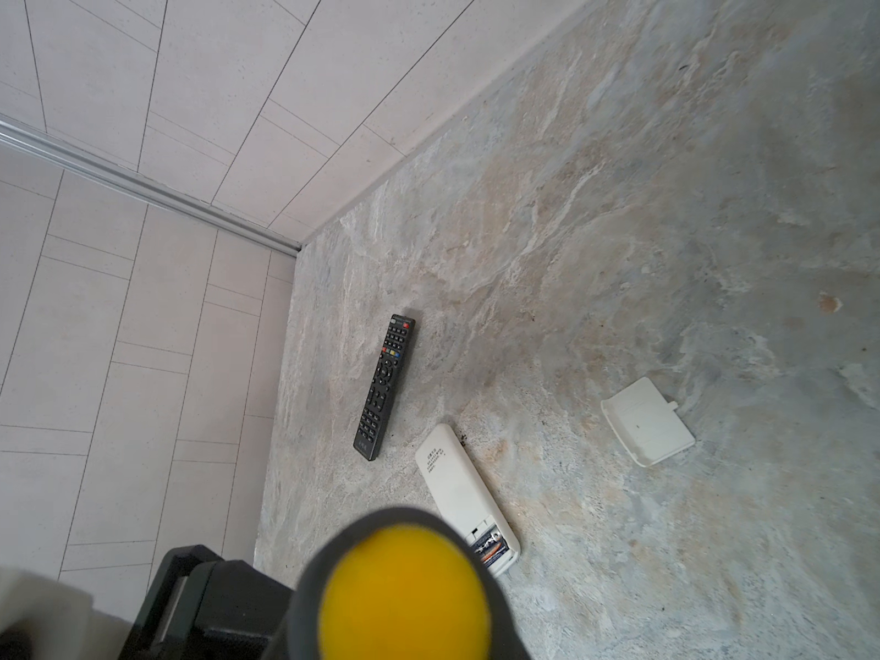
For alignment with the white remote near 458,485, is a left correction of the hand required? (Y/N)

N

How far is the white remote near 458,485 beyond where the jaws currently end, along the gripper axis in centimeters? Roughly is fine.

20 cm

